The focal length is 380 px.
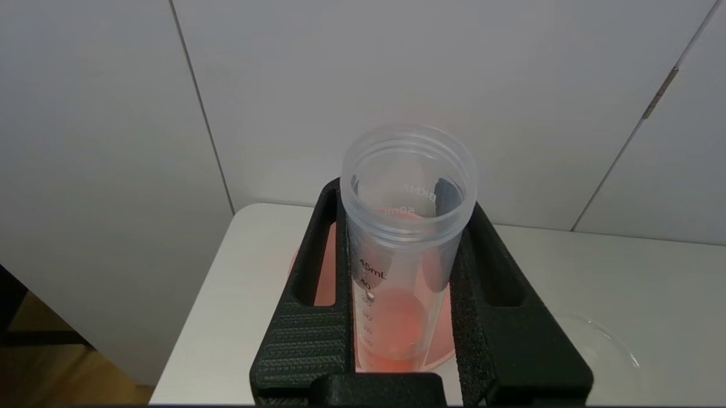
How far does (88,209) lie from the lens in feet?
1.64

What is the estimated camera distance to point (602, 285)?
1.257ft

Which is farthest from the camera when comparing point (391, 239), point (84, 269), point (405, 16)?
point (84, 269)

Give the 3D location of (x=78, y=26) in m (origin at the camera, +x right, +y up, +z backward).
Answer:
(-0.240, 0.150, -0.317)

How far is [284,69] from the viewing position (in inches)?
13.04

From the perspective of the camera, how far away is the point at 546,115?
13.28 inches

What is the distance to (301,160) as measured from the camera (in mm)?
405

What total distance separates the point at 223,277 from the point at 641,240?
0.45 meters

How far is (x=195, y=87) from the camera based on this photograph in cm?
35.2

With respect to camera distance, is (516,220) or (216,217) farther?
(216,217)

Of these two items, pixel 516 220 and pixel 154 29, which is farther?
pixel 516 220

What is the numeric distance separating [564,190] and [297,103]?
28.5 cm

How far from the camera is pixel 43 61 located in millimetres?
343

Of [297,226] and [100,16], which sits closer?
[100,16]

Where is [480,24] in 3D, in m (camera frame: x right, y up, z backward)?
(0.089, 0.136, -0.288)

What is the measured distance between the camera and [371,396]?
6.0cm

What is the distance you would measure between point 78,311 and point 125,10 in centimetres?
67.5

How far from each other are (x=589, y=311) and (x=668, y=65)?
0.732 ft

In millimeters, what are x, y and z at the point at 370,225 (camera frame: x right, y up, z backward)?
(2, -5, -91)

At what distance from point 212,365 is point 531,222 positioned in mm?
359

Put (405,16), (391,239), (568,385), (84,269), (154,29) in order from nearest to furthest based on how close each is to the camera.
(568,385)
(391,239)
(405,16)
(154,29)
(84,269)

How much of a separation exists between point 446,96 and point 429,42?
0.168 feet

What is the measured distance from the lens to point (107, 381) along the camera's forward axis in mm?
978
